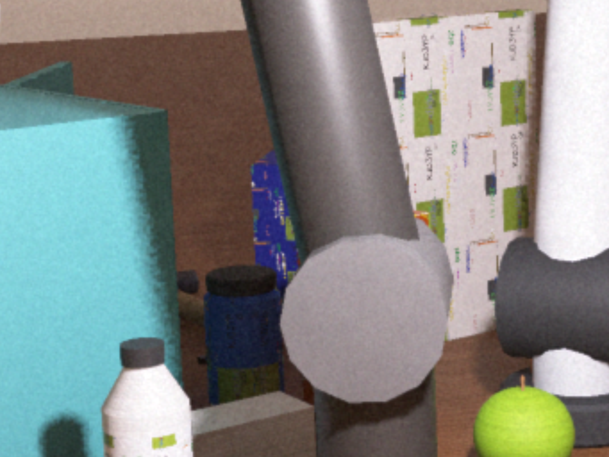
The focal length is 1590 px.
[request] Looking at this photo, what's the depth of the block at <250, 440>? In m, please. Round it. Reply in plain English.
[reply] Approximately 1.2 m.
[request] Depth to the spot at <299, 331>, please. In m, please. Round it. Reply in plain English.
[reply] Somewhere near 1.0 m.
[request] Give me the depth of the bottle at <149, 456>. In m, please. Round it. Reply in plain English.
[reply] The depth is 1.1 m.
